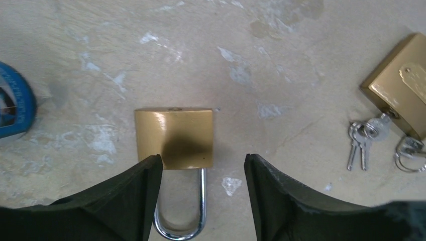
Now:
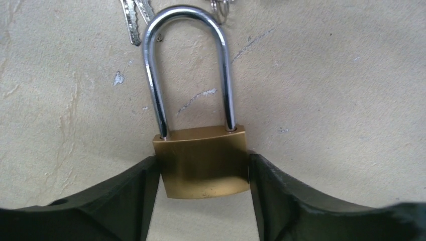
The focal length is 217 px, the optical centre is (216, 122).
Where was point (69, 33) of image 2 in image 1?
[312, 156]
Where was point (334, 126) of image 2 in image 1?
out of view
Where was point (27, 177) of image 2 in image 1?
out of view
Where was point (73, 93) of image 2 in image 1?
hidden
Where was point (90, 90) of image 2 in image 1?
hidden
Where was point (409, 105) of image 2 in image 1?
out of view
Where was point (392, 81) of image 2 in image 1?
out of view
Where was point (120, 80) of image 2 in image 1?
[329, 188]
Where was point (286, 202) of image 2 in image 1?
on the gripper
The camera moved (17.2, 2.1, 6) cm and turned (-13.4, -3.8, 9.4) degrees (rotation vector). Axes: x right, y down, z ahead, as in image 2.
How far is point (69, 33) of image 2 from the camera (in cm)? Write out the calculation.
In image 1: (312, 156)
Lens distortion: small
With the camera's turn undone = (312, 156) rotated by (13.4, 3.8, -9.4) degrees = (330, 88)
Disparity in x = 330 - 69 = 261 px
Pixels from centre = 330 - 216 = 114 px
Depth = (focal length × move right - pixels from centre × move ahead) / disparity = (217 × 17.2 - 114 × 6) / 261 = (3732.4 - 684) / 261 = 3048.4 / 261 = 11.7 cm
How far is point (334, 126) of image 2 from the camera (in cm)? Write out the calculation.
In image 1: out of view, so can't triangulate
Estimated depth ≈ 14.1 cm
